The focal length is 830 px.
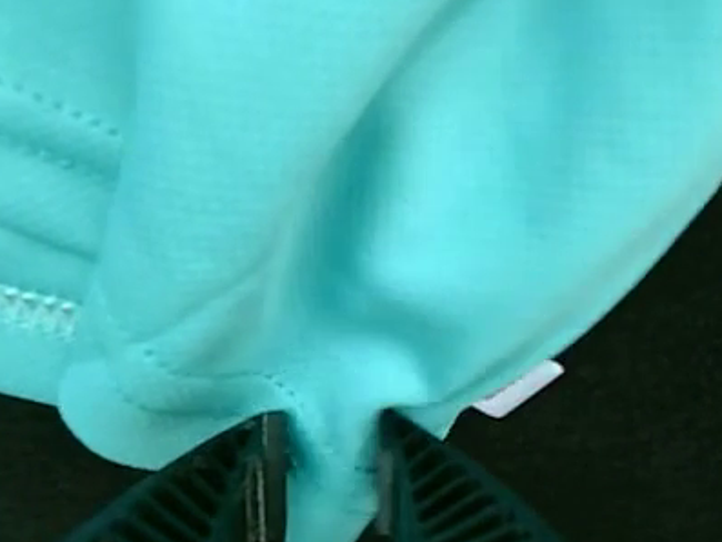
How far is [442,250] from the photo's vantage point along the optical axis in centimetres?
12.5

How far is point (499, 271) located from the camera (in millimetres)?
125

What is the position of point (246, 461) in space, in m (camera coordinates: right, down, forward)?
(-0.016, 0.027, 0.116)

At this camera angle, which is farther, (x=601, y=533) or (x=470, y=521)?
(x=601, y=533)

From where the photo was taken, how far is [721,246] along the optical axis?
148 millimetres

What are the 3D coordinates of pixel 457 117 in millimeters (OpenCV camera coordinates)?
(14, -22, 121)

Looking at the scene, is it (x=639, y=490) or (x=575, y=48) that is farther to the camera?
(x=639, y=490)

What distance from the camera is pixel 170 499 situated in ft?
0.339

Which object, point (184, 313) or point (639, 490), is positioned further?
point (639, 490)

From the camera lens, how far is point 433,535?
97 millimetres

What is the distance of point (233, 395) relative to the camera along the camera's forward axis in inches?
5.49

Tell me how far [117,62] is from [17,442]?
0.083 m

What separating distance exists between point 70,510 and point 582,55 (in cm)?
13.5

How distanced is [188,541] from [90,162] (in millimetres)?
63

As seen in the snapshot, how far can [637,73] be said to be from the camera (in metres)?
0.111

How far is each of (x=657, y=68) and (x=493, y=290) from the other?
0.038 m

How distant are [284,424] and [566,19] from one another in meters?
0.074

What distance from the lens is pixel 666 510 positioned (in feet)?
0.592

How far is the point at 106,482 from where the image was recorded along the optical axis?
0.169m

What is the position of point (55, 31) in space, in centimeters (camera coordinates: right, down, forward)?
(-4.4, -3.4, 12.1)

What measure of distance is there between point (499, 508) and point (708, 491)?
98 mm
